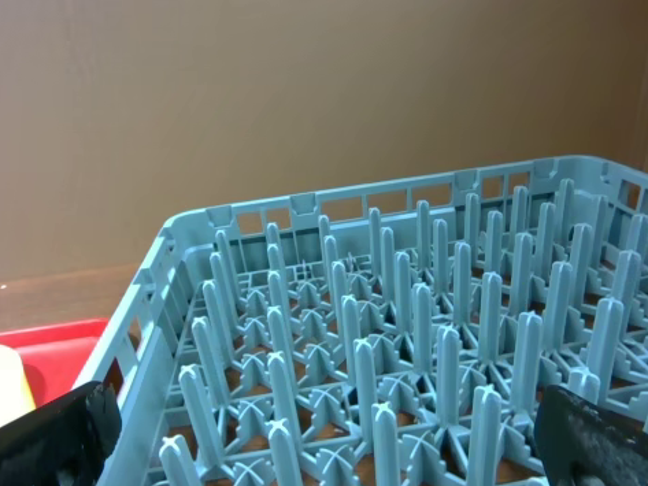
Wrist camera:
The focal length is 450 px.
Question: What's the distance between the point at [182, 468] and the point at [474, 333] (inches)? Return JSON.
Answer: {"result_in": 10.1}

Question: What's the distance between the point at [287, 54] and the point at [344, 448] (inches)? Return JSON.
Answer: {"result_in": 17.6}

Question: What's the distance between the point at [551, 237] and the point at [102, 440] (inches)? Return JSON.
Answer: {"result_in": 18.4}

